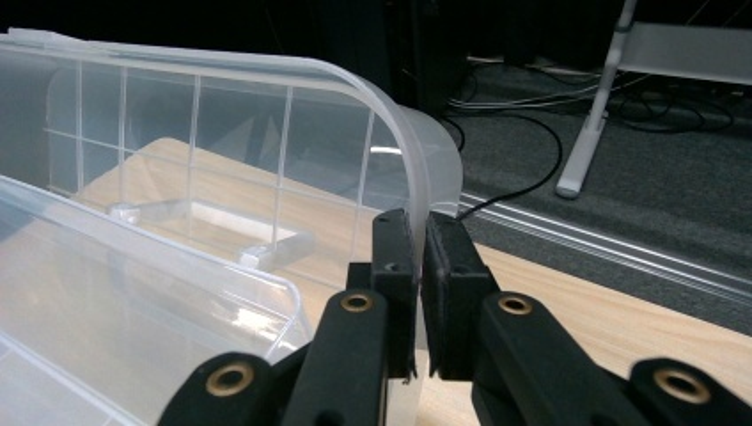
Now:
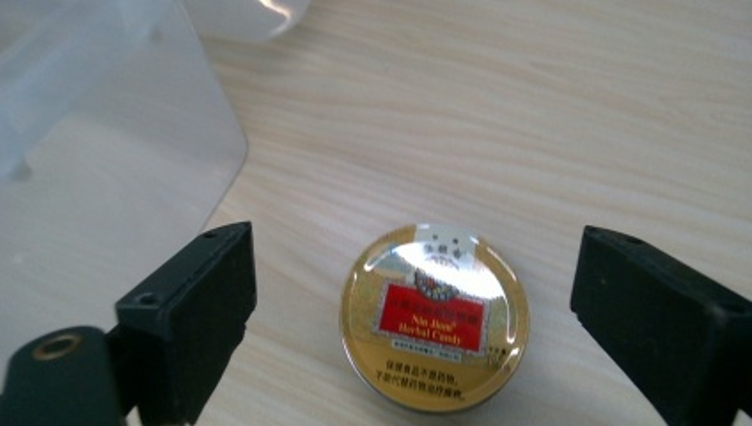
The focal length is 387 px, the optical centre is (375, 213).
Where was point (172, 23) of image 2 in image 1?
out of view
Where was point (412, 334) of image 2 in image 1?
out of view
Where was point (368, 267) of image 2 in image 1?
out of view
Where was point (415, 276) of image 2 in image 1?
out of view
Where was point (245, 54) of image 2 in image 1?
out of view
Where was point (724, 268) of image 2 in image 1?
out of view
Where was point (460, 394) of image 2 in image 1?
out of view
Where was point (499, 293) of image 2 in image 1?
out of view
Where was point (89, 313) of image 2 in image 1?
out of view
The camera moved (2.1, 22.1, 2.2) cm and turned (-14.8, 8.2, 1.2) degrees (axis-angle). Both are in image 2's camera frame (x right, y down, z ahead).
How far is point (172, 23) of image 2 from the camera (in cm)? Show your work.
Same point in image 1: out of view, so can't triangulate
Depth ~ 26.6 cm
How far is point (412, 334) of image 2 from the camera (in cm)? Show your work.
Same point in image 1: out of view, so can't triangulate
Depth ~ 13.9 cm
